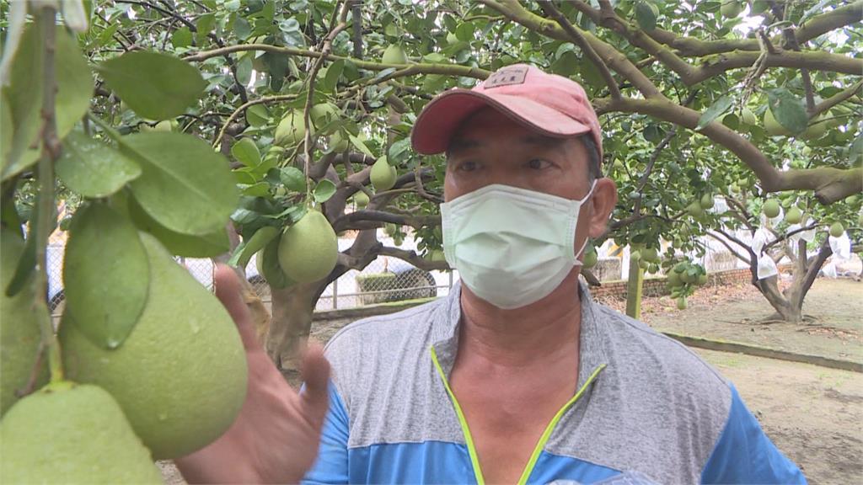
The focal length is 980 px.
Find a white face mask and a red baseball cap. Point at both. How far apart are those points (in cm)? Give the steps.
White face mask: pixel (511, 242), depth ≈ 118.6 cm
Red baseball cap: pixel (514, 102), depth ≈ 110.1 cm
Offset across the image ≈ 15.8 cm
Depth offset = 118.6 - 110.1 = 8.5 cm
Distance = sqrt(offset across the image^2 + depth offset^2) = sqrt(15.8^2 + 8.5^2) = 17.9 cm
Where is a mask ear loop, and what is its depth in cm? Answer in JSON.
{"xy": [586, 238], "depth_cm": 122.5}
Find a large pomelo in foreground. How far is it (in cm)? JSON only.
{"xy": [168, 362], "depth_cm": 64.0}
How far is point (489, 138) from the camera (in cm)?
115.0
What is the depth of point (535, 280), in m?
1.180
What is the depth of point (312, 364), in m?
0.918
